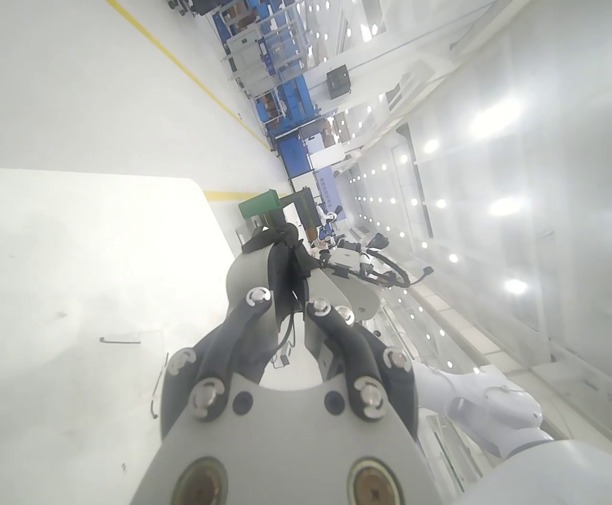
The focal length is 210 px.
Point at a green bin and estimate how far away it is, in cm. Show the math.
Pixel: (264, 202)
Opposite edges: (240, 210), (278, 197)
Apparent span = √((278 − 240)² + (210 − 197)²) = 40 px
Actual span ≈ 49.9 cm
Distance from the camera = focal length × actual span / apparent span = 210 × 49.9 / 40 = 262.0 cm
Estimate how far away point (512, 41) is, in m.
3.227
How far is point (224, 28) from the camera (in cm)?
413.1
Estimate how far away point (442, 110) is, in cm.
462.3
